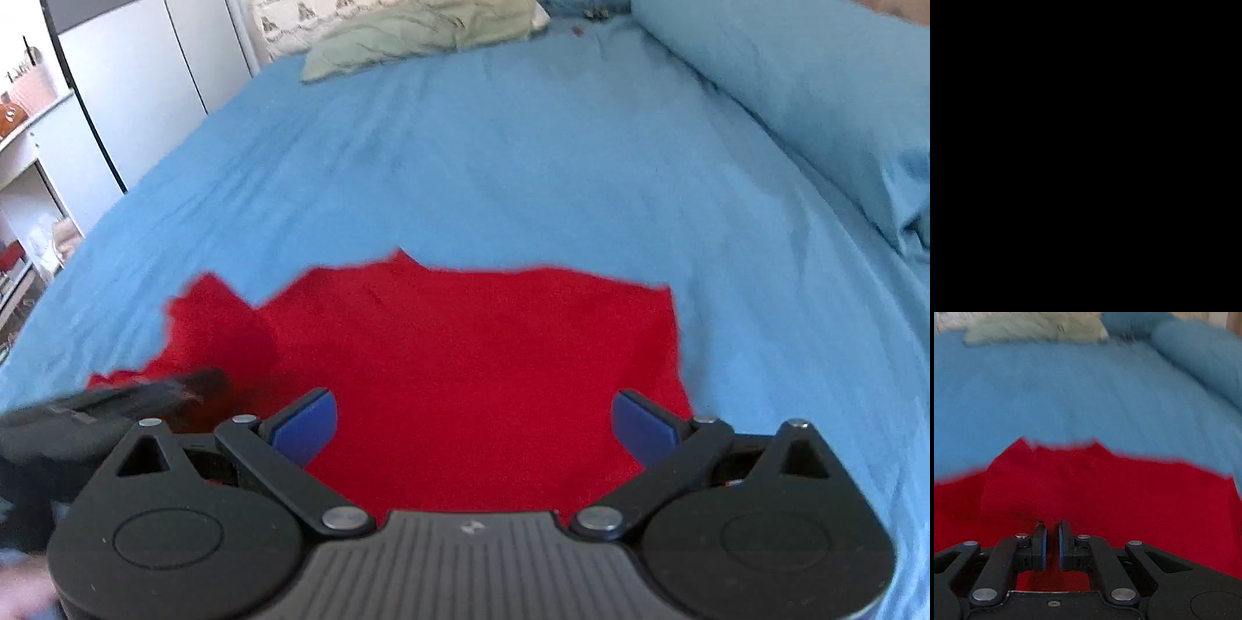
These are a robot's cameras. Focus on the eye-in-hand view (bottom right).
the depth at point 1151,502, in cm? 24.4 cm
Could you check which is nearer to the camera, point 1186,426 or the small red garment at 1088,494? The small red garment at 1088,494
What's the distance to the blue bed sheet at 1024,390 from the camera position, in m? 0.453 m
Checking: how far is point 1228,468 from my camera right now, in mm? 338 mm
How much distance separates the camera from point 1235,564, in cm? 19.0 cm
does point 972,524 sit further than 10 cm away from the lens Yes
